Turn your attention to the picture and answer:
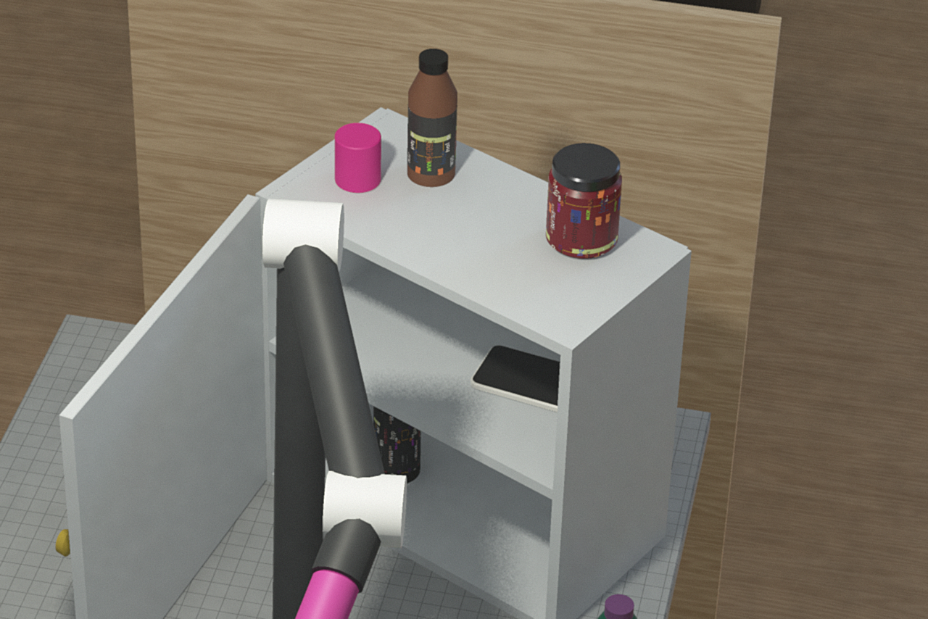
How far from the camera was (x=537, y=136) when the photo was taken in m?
3.527

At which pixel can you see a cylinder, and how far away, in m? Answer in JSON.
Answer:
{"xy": [357, 157], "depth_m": 2.945}

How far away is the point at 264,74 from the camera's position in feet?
11.666

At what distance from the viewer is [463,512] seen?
3.154 m

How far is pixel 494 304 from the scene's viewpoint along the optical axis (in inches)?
111.51

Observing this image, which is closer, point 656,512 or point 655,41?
point 656,512

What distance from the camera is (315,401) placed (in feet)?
8.184

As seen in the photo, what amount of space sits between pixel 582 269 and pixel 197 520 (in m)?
0.507

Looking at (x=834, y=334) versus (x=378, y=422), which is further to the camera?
(x=834, y=334)

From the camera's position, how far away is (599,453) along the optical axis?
2.926 m

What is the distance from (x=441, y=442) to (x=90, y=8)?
8.064 ft

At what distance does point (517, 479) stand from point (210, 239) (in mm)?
396

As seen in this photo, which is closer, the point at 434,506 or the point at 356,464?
the point at 356,464

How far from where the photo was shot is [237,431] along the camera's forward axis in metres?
3.083

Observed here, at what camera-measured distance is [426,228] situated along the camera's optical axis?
2928 mm

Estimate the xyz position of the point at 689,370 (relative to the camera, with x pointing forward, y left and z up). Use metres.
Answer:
(3.700, -0.290, -0.078)

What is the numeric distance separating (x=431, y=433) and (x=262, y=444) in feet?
0.862

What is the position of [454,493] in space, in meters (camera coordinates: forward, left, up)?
(3.177, 0.011, -0.204)
